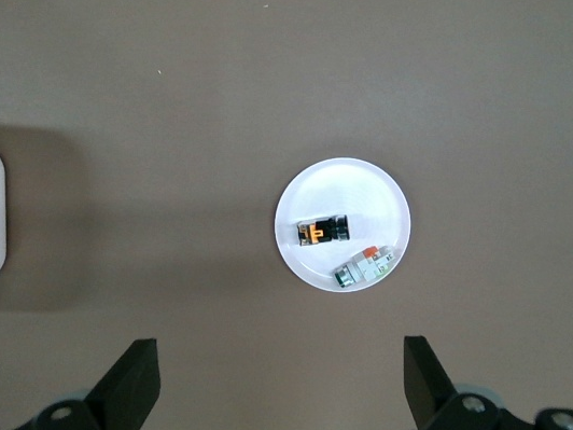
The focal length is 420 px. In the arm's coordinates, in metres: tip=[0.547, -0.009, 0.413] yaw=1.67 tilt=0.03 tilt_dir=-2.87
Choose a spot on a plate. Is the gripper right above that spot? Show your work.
Plate: pixel (350, 186)
Going straight down, the gripper lands at: (299, 211)
Gap right in the image: about 0.071 m
Gap up in the image: about 0.033 m
Image right, in the arm's axes = (cos(yaw), sin(yaw)) = (cos(1.67), sin(1.67)) = (-0.099, 0.995)
Image up, in the arm's axes = (-sin(yaw), cos(yaw)) = (-0.995, -0.099)
Move = gap right * image right + gap up * image up = 0.071 * (-0.099, 0.995) + 0.033 * (-0.995, -0.099) = (-0.040, 0.067) m
Target = tip + move = (0.547, -0.009) + (-0.040, 0.067) = (0.507, 0.058) m
Distance to move = sqrt((-0.040)^2 + 0.067^2) = 0.078 m
Lined up (within 0.02 m)? 0.078 >= 0.02, so no
